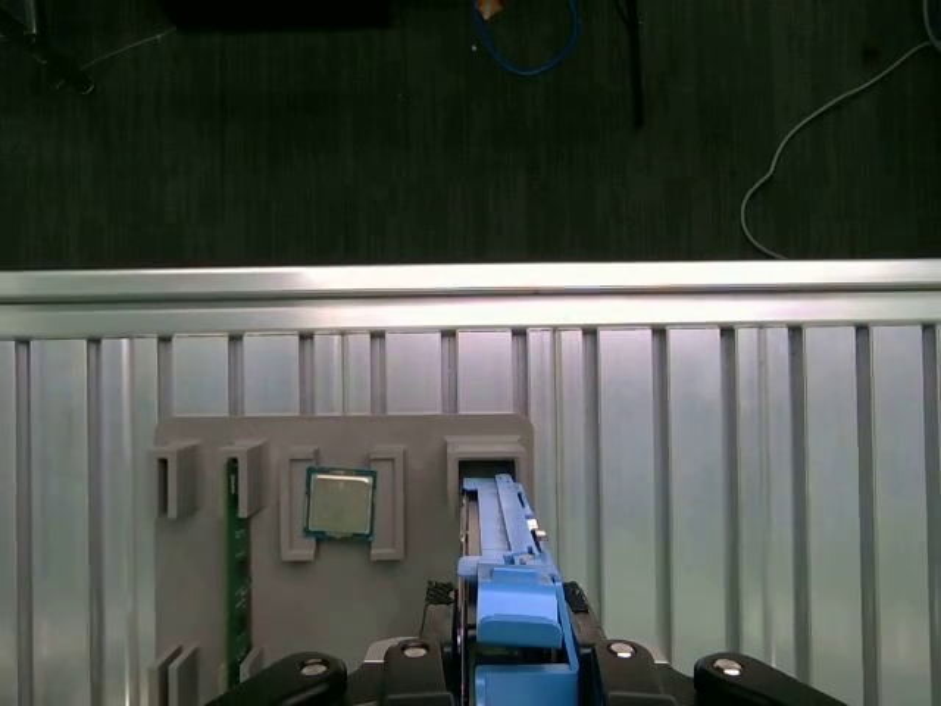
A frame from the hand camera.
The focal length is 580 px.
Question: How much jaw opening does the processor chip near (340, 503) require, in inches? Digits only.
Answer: 1.4

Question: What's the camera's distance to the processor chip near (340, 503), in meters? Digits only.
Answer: 0.302

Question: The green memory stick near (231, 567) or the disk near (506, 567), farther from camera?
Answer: green memory stick

